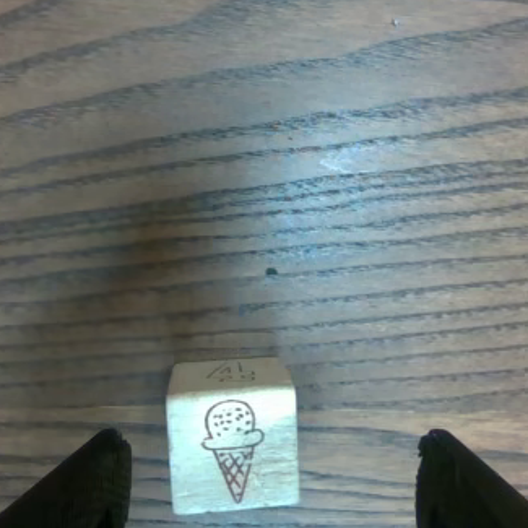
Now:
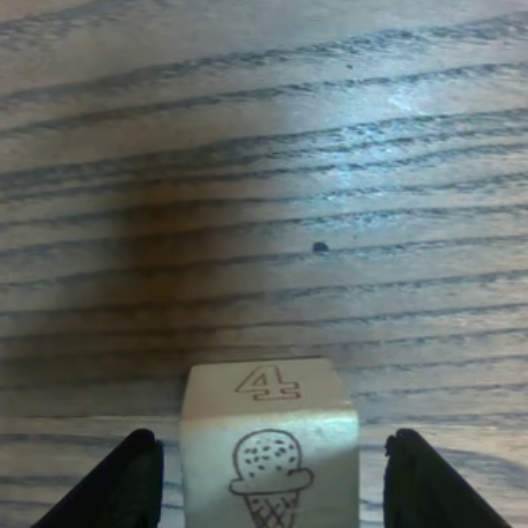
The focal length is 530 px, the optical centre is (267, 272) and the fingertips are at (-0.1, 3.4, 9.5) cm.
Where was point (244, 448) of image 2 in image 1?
[213, 414]
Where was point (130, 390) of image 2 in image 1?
[127, 384]
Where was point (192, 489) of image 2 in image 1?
[174, 446]
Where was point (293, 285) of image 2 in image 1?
[251, 300]
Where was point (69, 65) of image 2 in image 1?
[82, 139]
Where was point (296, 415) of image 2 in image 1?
[251, 389]
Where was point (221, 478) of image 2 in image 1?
[196, 437]
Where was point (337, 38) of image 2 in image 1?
[280, 118]
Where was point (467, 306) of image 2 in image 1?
[385, 315]
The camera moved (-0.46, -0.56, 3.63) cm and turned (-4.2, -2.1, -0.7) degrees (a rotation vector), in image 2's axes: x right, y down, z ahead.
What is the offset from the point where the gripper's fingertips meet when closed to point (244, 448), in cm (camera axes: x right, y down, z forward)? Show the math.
In image 1: (213, 414)
Lens distortion: small
Without the rotation = (213, 414) rotated by (4.2, 2.1, 0.7) degrees = (232, 372)
Shift in y = 372 − 448 = -76 px
Pixels from centre = 372 − 272 = 100 px
Depth = (focal length × move down − pixels from centre × move ahead) / shift = (530 × (-0.56) − 100 × 3.63) / (-76) = (-296.8 − 363) / (-76) = -659.8 / (-76) = 8.7 cm
Right of the camera = (x − centre x) × depth / focal length = (244 − 267) × 8.7 / 530 = -0.4 cm
Down from the camera = (y − centre y) × depth / focal length = (448 − 272) × 8.7 / 530 = 2.9 cm
Offset = (right, down, depth) − fingertips = (-0.4, 2.9, 8.7) − (-0.1, 3.4, 9.5) = (-0.3, -0.5, -0.8) cm
Between the fingers? yes
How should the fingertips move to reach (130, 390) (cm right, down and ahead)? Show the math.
In image 1: (127, 384)
Lens distortion: small
Without the rotation = (127, 384) rotated by (4.2, 2.1, 0.7) degrees = (148, 342)
Shift in y = 342 − 390 = -48 px
Pixels from centre = 342 − 272 = 70 px
Depth = (focal length × move down − pixels from centre × move ahead) / shift = (530 × (-0.56) − 70 × 3.63) / (-48) = (-296.8 − 254.1) / (-48) = -550.9 / (-48) = 11.5 cm
Right of the camera = (x − centre x) × depth / focal length = (130 − 267) × 11.5 / 530 = -3.0 cm
Down from the camera = (y − centre y) × depth / focal length = (390 − 272) × 11.5 / 530 = 2.6 cm
Offset = (right, down, depth) − fingertips = (-3.0, 2.6, 11.5) − (-0.1, 3.4, 9.5) = (-2.9, -0.8, 2.0) cm
Between the fingers? no
